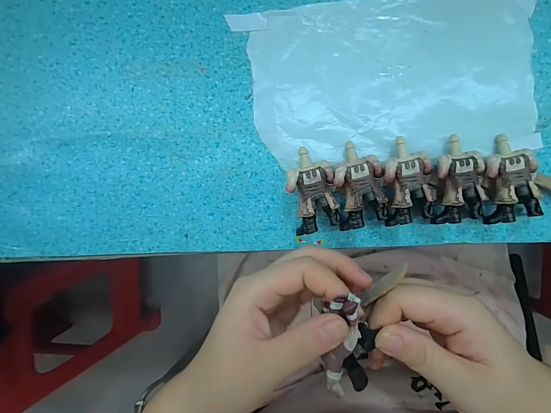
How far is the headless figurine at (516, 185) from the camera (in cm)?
20.9
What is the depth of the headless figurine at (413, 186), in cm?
21.3
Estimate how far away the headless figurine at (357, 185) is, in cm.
21.5
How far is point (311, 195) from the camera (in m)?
0.204
